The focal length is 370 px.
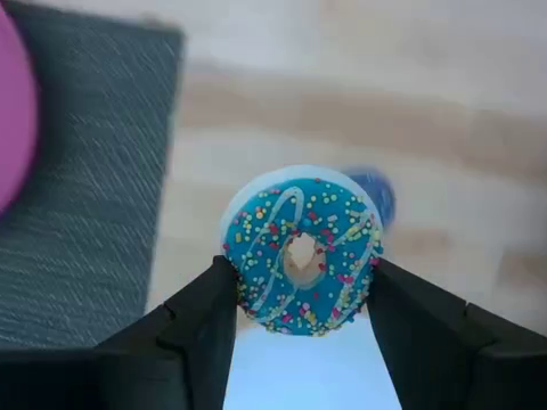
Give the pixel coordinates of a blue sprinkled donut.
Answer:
(302, 265)

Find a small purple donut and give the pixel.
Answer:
[373, 195]

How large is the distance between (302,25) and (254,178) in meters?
0.10

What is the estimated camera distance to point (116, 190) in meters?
0.26

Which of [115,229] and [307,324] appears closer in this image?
[307,324]

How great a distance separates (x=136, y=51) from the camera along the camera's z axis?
247 mm

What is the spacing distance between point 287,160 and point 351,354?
0.15m

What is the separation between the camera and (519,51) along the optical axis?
9.33 inches

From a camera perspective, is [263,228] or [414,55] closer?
[263,228]

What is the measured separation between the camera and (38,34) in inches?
9.74

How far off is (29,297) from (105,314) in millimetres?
62

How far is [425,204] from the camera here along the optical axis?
25.6cm

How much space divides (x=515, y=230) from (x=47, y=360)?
291mm

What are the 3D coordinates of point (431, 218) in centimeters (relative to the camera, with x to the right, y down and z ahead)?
(10.9, 0.9, 25.7)

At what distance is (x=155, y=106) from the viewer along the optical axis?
0.25 m

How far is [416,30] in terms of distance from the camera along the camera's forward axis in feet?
0.78

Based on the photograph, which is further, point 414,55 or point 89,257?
point 89,257

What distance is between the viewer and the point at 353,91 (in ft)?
0.81

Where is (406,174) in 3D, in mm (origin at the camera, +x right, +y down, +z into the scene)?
(90, -20, 253)
